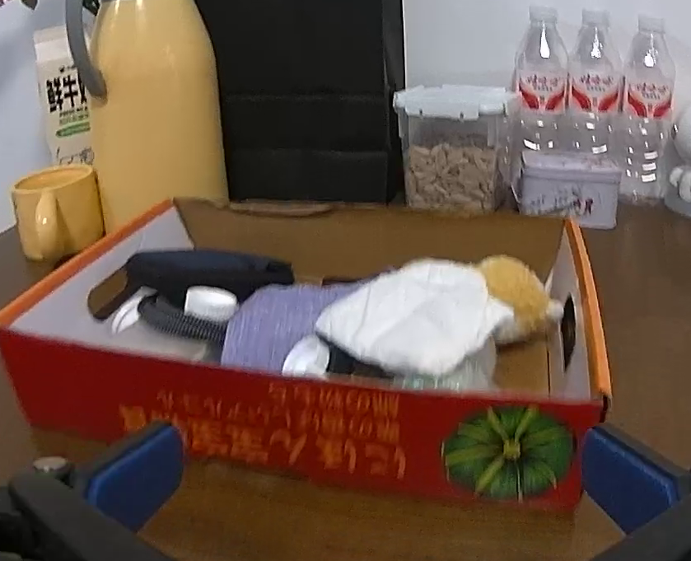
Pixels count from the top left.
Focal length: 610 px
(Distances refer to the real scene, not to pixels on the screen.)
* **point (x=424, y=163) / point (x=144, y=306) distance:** 0.360 meters.
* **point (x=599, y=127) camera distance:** 0.636 meters.
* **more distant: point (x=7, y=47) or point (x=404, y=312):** Point (x=7, y=47).
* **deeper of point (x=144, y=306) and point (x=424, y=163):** Point (x=424, y=163).
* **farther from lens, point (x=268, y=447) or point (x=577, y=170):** Point (x=577, y=170).
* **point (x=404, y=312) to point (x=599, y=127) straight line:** 0.448 meters.
